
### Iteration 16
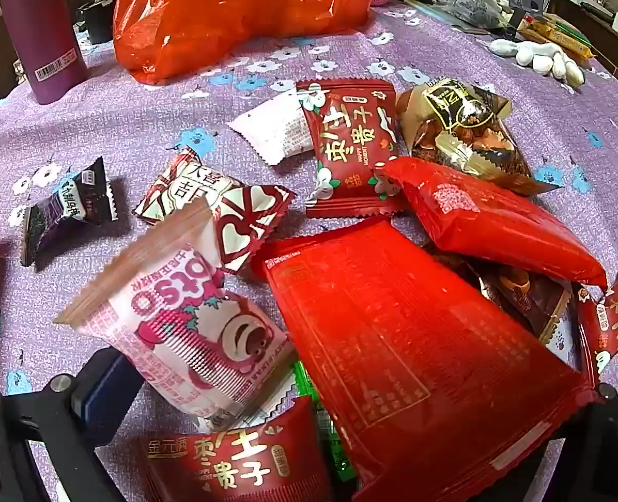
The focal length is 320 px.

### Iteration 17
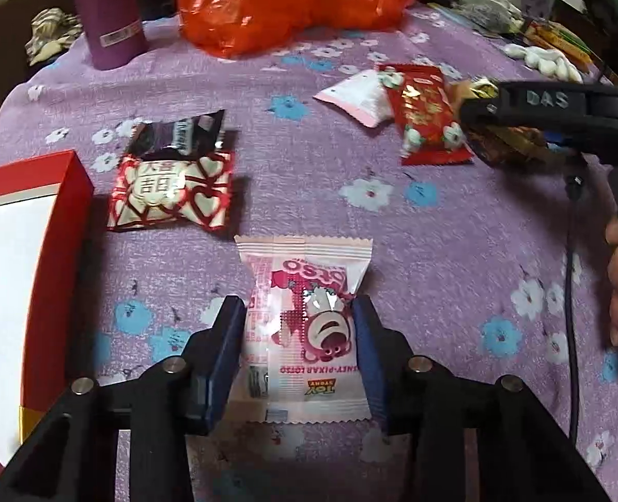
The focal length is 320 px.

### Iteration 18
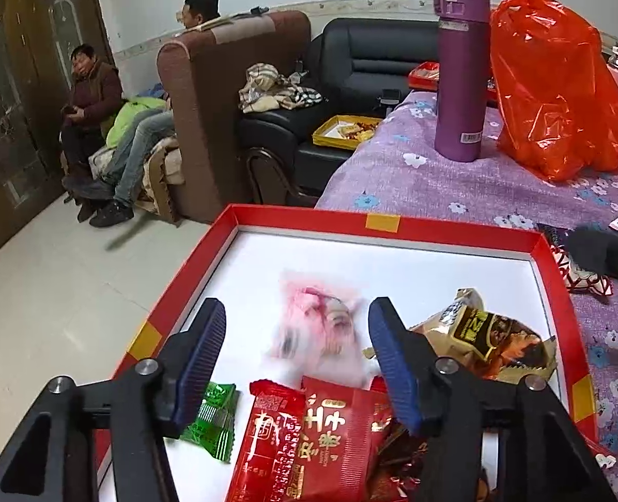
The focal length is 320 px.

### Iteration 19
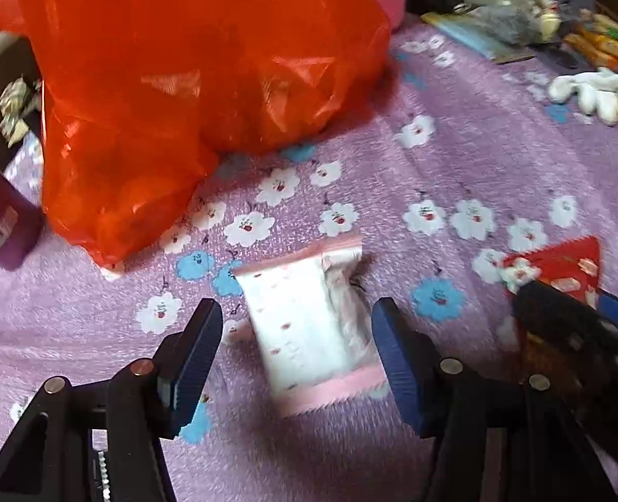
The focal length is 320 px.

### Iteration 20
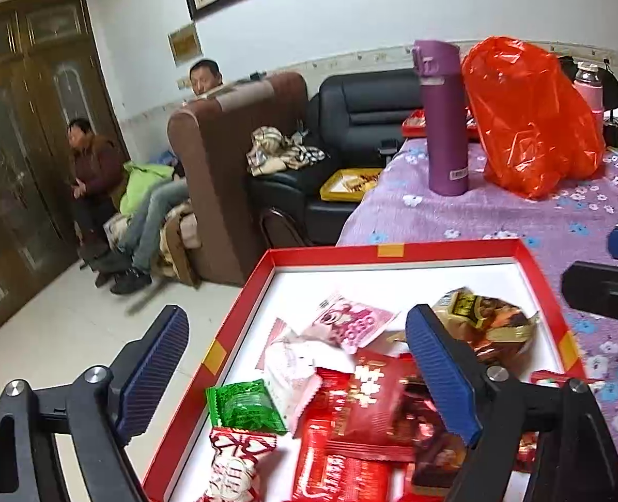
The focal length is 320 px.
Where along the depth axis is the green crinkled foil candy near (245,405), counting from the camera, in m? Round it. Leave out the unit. 0.20
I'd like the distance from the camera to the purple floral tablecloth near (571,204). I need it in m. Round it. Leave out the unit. 0.34
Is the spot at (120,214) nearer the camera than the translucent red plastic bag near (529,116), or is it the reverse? translucent red plastic bag near (529,116)
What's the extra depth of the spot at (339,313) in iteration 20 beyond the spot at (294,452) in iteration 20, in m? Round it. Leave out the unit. 0.06
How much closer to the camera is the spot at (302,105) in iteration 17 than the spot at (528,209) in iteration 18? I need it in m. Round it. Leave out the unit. 0.07
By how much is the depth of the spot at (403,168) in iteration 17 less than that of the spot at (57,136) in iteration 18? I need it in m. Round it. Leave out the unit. 1.85
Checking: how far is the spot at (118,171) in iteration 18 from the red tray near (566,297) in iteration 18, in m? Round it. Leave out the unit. 1.93
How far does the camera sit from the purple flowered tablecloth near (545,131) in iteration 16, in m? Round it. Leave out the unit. 0.17
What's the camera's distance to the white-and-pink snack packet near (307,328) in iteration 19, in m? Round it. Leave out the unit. 0.13
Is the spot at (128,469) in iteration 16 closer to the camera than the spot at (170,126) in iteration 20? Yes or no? Yes.
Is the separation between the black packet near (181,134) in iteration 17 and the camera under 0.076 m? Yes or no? No.
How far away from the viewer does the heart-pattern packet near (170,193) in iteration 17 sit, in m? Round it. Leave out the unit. 0.13
